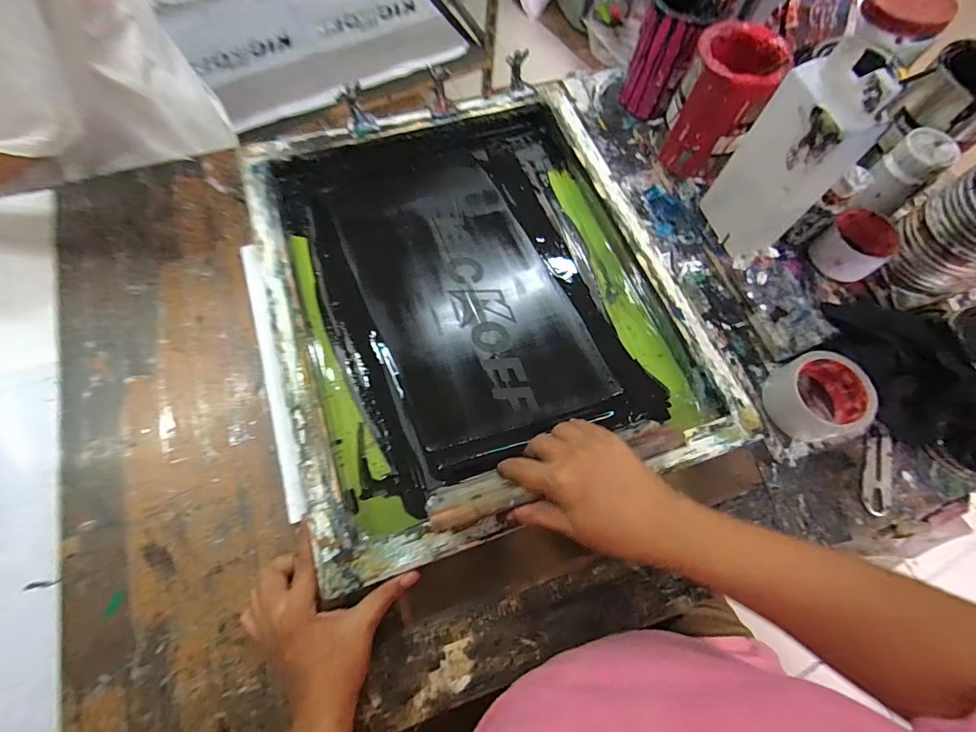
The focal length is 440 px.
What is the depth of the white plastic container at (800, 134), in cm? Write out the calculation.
Opposite edges: (884, 68), (716, 236)
True size ≈ 26.9 cm
Size in pixels = √((884 − 716)² + (236 − 68)²) = 238 px
Depth = focal length × true size / size in pixels = 440 × 26.9 / 238 = 49.7 cm
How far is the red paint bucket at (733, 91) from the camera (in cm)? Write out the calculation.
Opposite edges: (764, 25), (666, 173)
True size ≈ 23.1 cm
Size in pixels = √((764 − 666)² + (173 − 25)²) = 178 px
Depth = focal length × true size / size in pixels = 440 × 23.1 / 178 = 57.1 cm
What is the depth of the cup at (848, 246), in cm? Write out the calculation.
Opposite edges: (884, 216), (824, 277)
True size ≈ 10.9 cm
Size in pixels = √((884 − 824)² + (277 − 216)²) = 86 px
Depth = focal length × true size / size in pixels = 440 × 10.9 / 86 = 55.8 cm
